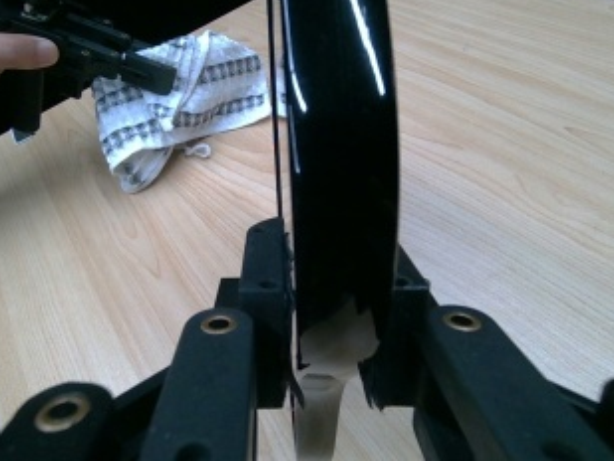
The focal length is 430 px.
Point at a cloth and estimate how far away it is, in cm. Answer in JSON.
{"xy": [217, 102], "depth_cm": 37.0}
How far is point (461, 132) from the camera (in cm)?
32.8
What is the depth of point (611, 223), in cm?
25.3
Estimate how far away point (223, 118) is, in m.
0.387
